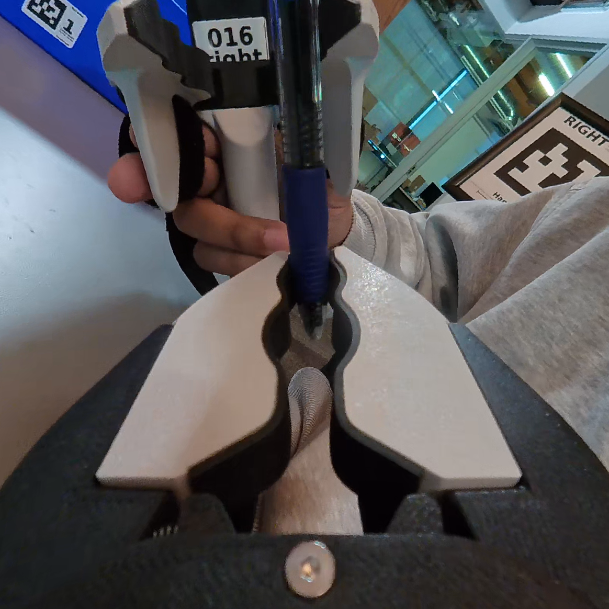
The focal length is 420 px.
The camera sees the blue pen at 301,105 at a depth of 89 millimetres.
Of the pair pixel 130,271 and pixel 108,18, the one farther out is pixel 130,271.
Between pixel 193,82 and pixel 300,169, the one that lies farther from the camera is pixel 193,82.
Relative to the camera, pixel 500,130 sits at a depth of 4291 millimetres.
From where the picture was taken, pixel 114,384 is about 82 millimetres away.
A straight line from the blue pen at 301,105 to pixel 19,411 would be 134 millimetres long.
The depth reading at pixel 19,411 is 145 millimetres.
